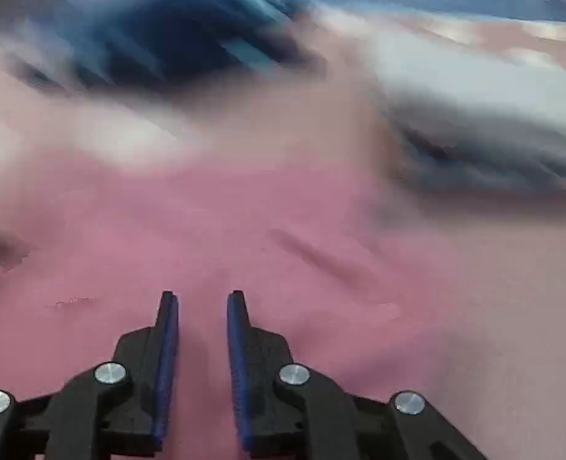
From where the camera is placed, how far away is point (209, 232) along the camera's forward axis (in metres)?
0.157

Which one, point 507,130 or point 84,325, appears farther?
point 507,130

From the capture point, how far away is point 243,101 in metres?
0.243

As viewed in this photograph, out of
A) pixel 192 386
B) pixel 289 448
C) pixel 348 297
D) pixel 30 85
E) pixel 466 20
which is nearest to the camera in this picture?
pixel 289 448

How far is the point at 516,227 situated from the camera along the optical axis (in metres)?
0.153

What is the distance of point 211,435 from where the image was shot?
0.101 meters

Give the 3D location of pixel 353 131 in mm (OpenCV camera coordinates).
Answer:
(42, -55, 210)

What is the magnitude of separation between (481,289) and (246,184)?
11.7 centimetres

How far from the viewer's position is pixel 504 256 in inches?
5.68

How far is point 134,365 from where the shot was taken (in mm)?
84

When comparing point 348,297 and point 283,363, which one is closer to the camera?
point 283,363

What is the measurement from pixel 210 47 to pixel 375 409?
26.6cm

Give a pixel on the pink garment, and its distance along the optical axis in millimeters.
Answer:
[201, 221], 162 millimeters

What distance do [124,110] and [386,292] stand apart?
21.5 cm

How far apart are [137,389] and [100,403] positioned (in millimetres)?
11

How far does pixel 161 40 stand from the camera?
22.8 cm

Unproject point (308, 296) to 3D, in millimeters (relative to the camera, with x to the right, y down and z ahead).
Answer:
(10, 23, 134)

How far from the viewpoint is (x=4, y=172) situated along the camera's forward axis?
0.204 metres
